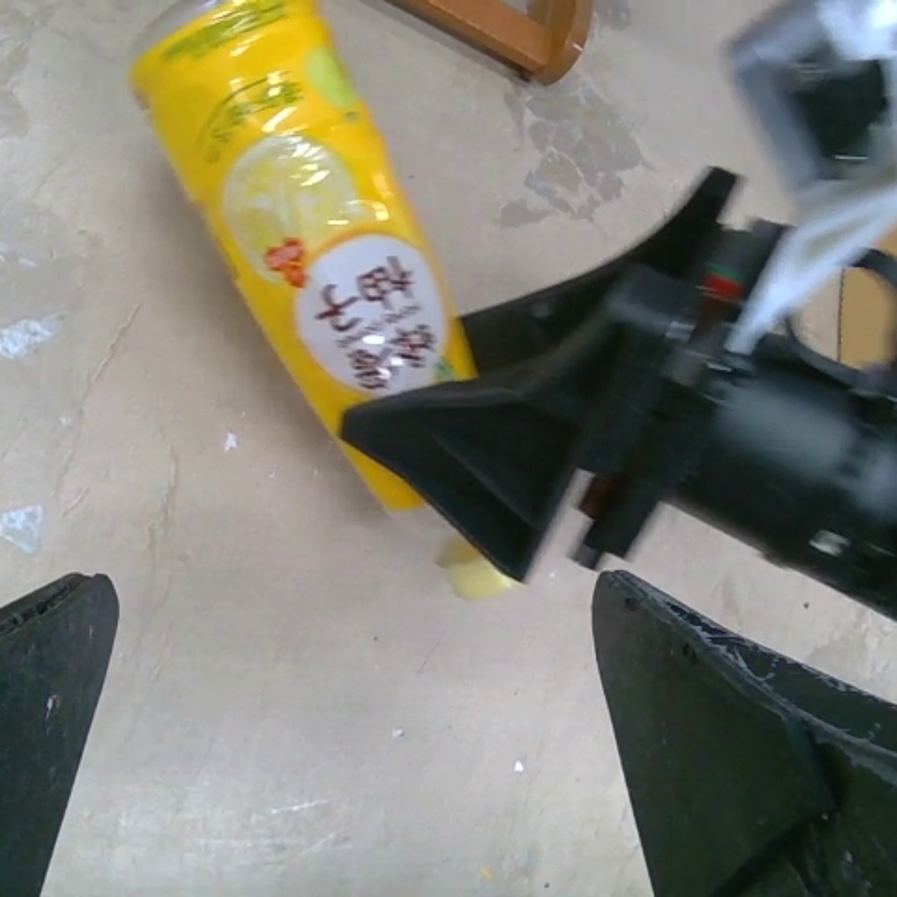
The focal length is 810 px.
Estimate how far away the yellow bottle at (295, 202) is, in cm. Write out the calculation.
True size ~ 6.1 cm
Edges: (215, 242), (388, 158)
Size in the image = sqrt((388 - 215)**2 + (242 - 158)**2) = 192 px
Distance = focal length * true size / size in the image = 810 * 6.1 / 192 = 25.7 cm
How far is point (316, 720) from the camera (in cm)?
34.2
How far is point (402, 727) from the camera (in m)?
0.362
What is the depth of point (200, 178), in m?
0.247
